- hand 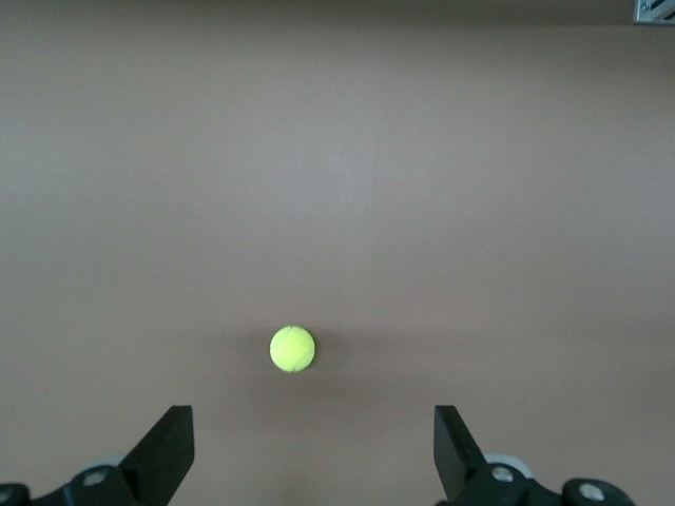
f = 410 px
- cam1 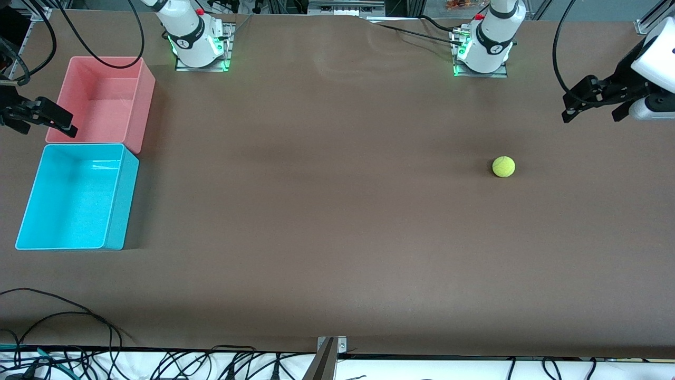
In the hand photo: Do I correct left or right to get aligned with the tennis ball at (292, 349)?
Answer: left
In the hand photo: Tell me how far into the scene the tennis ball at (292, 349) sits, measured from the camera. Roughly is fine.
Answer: 23 in
